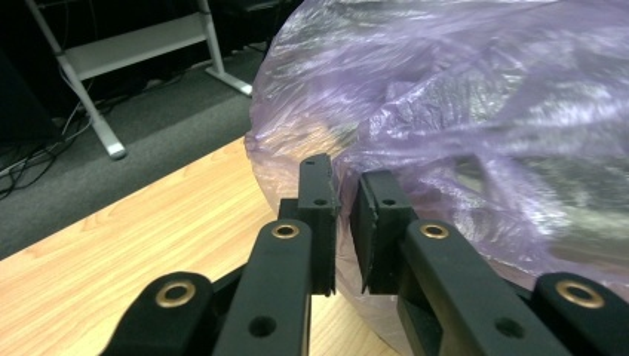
When you look at this picture and think about how far things are from the camera, which would you say is nearer, the surface at x=241, y=54 or the surface at x=126, y=126? -> surface at x=126, y=126
What's nearer the camera in this picture, the surface at x=106, y=174 or the surface at x=386, y=126? -> surface at x=386, y=126
What is the depth value of the surface at x=88, y=61? (Unit: meters) -> 1.55
what is distance of the surface at x=11, y=206 to the camera
(Unit: meters) -> 1.28
How much distance separates the camera from the surface at x=134, y=131? (Unit: meters) -> 1.64
Find the distance between the surface at x=386, y=126 and the surface at x=106, y=174. (Unit: meters) -> 1.61
Length of the straight line joining the surface at x=126, y=126 and the surface at x=241, y=54? (Unit: meters) -> 0.97
